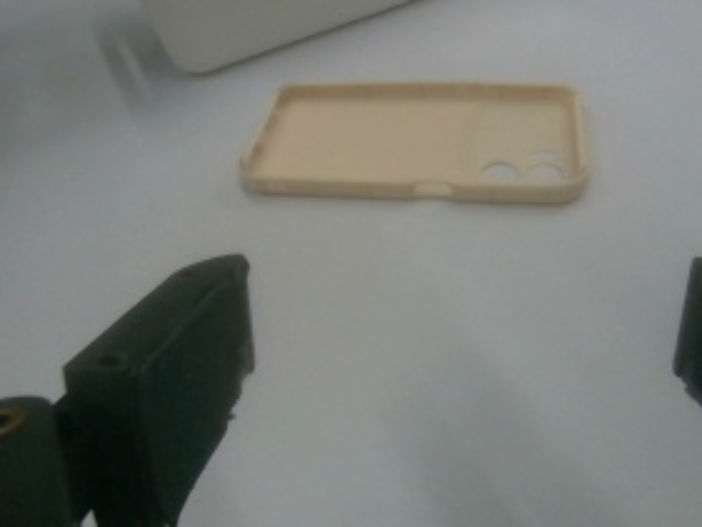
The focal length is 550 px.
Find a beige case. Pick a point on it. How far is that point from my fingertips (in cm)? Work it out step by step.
Where the fingertips would meet: pixel (456, 278), depth ≈ 11.2 cm
Beige case: pixel (478, 141), depth ≈ 27.9 cm
Ahead = object depth − fingertip depth = 27.9 − 11.2 = 16.7 cm
Right of the fingertips ≈ 2.4 cm
Down from the fingertips ≈ -6.1 cm
Straight-line distance = √(ahead² + right² + down²) = √(16.7² + 2.4² + (-6.1)²) = 17.9 cm
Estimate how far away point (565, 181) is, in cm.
24.6
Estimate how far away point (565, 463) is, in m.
0.175
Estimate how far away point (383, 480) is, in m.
0.177
